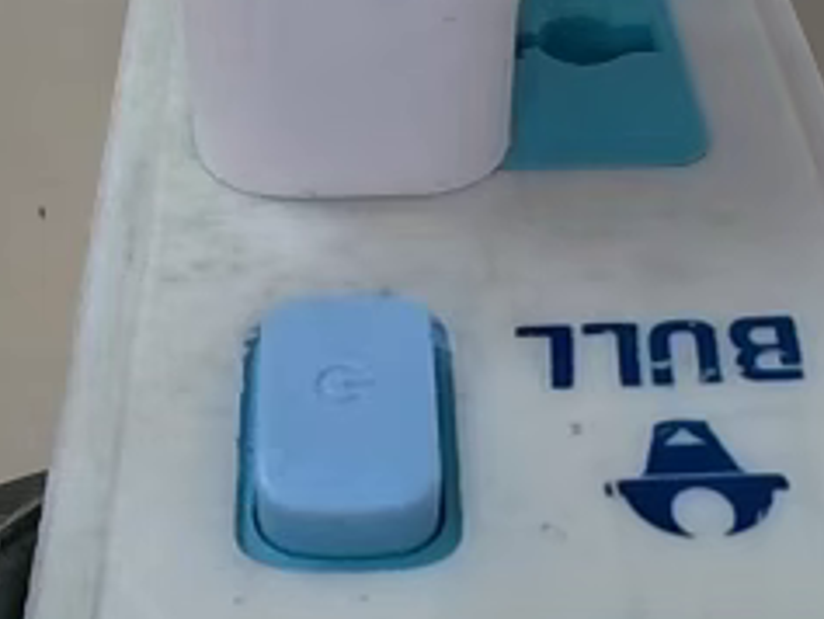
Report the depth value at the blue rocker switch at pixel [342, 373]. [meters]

Around 0.08 meters.

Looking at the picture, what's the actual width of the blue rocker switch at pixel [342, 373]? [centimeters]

Around 1 centimeter.

